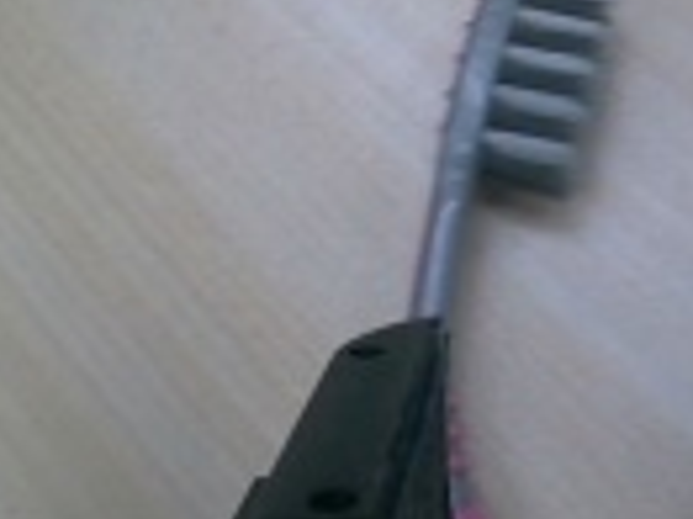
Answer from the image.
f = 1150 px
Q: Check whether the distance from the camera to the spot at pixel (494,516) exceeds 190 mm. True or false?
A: False.
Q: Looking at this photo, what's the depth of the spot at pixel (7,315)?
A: 161 mm.
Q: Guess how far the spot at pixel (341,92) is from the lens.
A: 158 mm.
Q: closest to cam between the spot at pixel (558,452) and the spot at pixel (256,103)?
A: The spot at pixel (558,452).
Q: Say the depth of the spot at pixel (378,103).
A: 157 mm.
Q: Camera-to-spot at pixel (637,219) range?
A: 142 mm.
